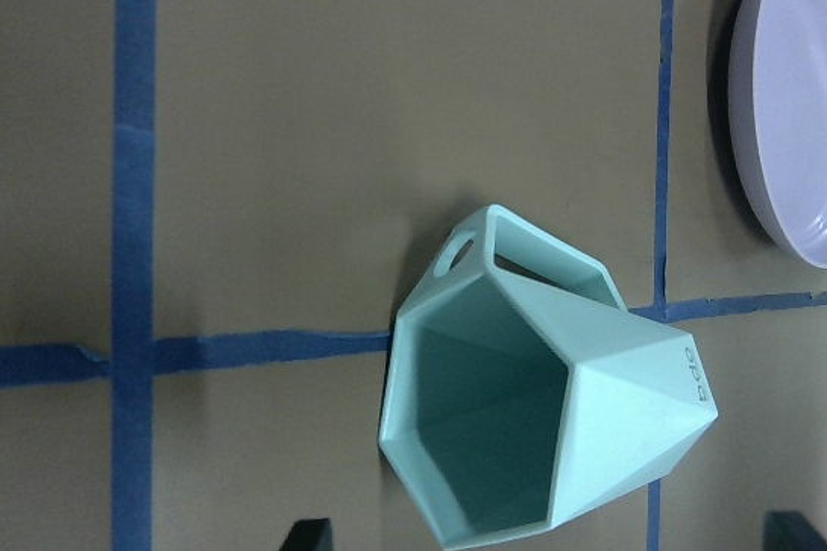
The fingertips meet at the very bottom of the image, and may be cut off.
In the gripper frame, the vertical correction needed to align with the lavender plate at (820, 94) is 6 inches up.
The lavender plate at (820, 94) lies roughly 16 inches from the fingertips.
